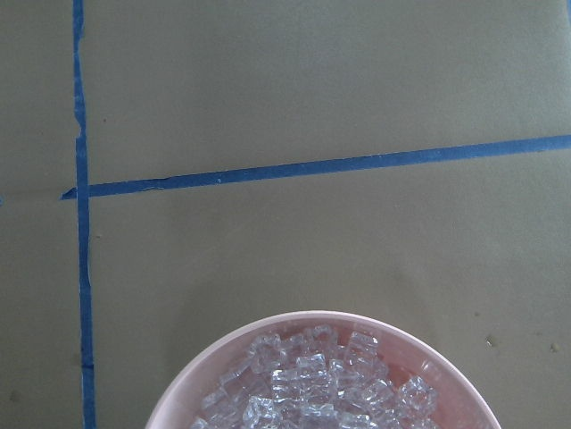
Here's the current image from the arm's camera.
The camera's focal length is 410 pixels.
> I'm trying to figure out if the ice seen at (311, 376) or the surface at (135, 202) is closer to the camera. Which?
The ice seen at (311, 376), I think.
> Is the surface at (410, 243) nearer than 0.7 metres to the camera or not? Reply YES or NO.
YES
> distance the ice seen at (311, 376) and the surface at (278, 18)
Looks like 278 millimetres.
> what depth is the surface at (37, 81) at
About 353 millimetres from the camera.
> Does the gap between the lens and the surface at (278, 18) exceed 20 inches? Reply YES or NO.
NO
